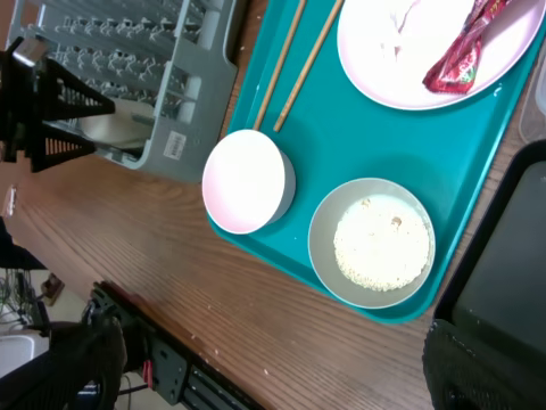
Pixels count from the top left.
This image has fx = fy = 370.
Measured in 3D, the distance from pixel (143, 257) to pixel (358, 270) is 357mm.
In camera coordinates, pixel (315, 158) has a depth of 427mm.
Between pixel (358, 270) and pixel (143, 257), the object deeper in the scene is pixel (143, 257).
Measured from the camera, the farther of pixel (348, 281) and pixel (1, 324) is pixel (1, 324).
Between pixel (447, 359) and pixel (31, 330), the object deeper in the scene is pixel (31, 330).
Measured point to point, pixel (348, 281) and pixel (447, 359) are 299mm apart.
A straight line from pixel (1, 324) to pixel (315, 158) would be 2795mm long.
